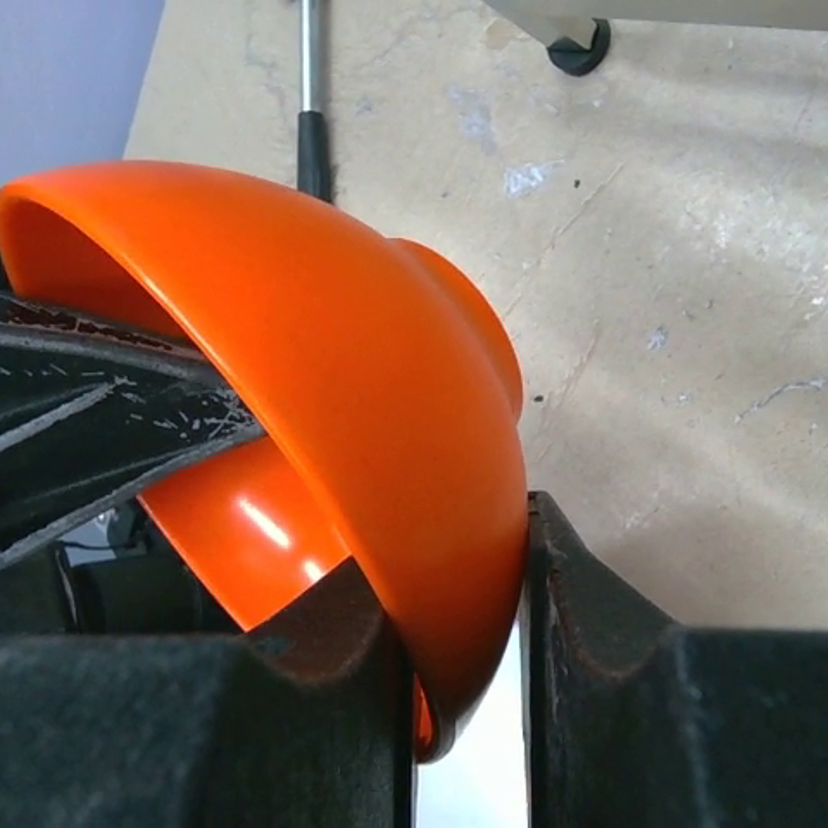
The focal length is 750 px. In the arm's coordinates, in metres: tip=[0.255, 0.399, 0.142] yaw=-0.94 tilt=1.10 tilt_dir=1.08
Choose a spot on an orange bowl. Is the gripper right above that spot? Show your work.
Orange bowl: at (342, 326)
Where the gripper would land: (729, 480)
Gap right in the image ~ 0.027 m, after correcting for the viewing angle (in raw pixels, the point is left of the landing spot)
Gap up in the image ~ 0.026 m
Image right, in the arm's axes = (cos(yaw), sin(yaw)) = (cos(-0.94), sin(-0.94)) = (0.590, -0.808)
Image up, in the arm's axes = (-sin(yaw), cos(yaw)) = (0.808, 0.590)
Move = gap right * image right + gap up * image up = 0.027 * (0.590, -0.808) + 0.026 * (0.808, 0.590) = (0.037, -0.006) m
Goal = tip + move = (0.255, 0.399) + (0.037, -0.006) = (0.292, 0.393) m
Length of the move = sqrt(0.037**2 + (-0.006)**2) = 0.037 m
Lined up (within 0.02 m)? 0.037 >= 0.02, so no
